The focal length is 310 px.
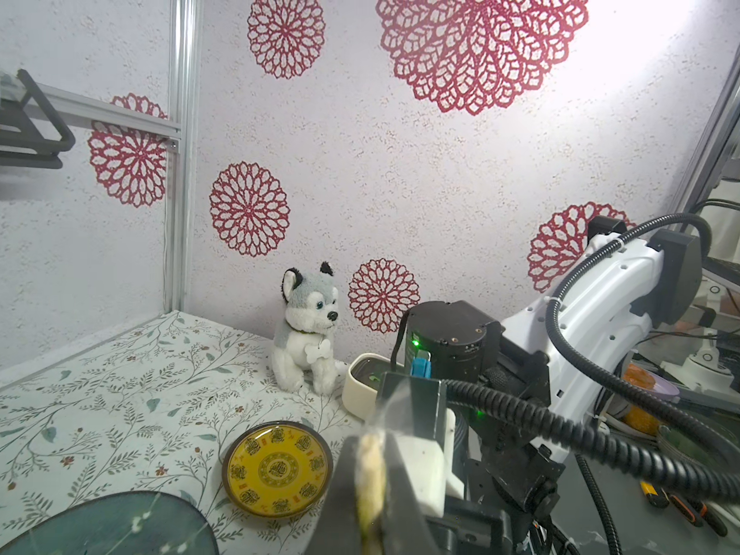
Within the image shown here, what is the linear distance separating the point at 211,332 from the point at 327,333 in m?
0.34

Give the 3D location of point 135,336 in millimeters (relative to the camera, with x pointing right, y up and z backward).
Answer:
(-509, -119, -691)

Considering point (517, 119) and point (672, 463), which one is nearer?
point (672, 463)

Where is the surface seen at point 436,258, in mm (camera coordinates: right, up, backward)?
(147, 40, -689)

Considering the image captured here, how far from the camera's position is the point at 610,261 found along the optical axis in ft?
1.03

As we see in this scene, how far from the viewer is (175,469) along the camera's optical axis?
0.43m

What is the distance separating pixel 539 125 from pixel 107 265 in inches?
35.45

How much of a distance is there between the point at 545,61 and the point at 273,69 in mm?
543

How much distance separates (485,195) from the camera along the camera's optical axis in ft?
2.09

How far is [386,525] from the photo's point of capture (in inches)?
2.40

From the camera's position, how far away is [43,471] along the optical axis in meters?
0.39

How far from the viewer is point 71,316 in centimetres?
59.9

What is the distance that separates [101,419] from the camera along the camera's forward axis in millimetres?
476

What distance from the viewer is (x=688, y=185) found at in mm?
546

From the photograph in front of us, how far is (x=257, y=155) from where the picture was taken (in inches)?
28.33

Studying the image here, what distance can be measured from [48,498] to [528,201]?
82.6 cm

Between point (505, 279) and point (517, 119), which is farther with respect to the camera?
point (505, 279)

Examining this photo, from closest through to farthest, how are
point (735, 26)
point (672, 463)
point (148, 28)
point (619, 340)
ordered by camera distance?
point (672, 463)
point (619, 340)
point (735, 26)
point (148, 28)

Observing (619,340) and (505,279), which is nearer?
(619,340)

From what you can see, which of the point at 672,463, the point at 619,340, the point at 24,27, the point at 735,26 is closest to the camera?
the point at 672,463

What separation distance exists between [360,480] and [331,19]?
77.1cm

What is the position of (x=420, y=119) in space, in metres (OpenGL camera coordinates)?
(0.104, 0.304, -0.630)

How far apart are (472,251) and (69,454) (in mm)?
717
